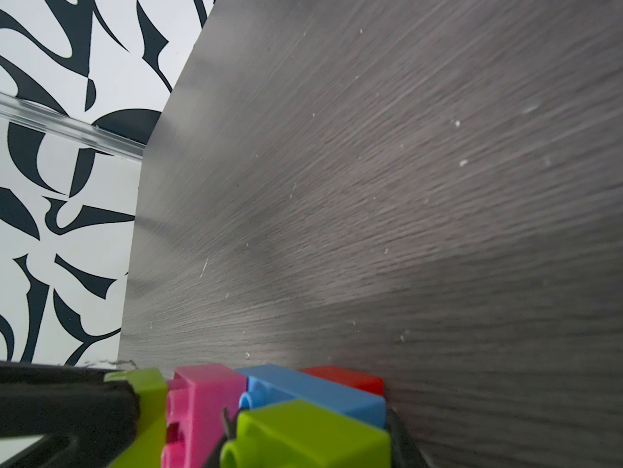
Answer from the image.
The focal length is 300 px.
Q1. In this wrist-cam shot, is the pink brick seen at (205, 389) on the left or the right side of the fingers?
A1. left

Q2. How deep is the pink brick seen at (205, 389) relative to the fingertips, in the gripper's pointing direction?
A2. 0.006 meters

